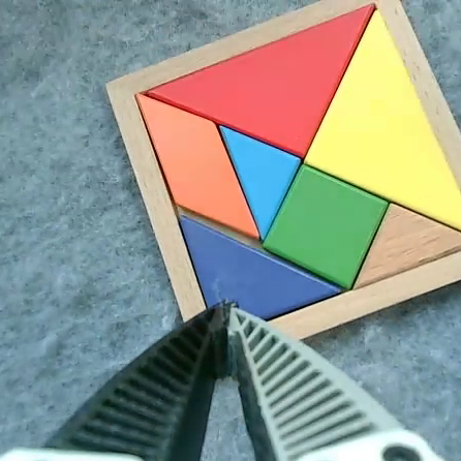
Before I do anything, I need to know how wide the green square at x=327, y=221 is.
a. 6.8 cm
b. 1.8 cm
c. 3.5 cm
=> c.
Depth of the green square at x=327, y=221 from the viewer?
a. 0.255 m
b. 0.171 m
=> b.
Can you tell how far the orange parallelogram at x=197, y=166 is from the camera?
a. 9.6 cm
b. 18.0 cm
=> b.
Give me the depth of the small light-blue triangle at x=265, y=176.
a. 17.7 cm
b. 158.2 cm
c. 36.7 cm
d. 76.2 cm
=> a.
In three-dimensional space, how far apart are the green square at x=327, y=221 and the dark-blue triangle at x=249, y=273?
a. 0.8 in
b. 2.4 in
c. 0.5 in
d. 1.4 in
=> d.
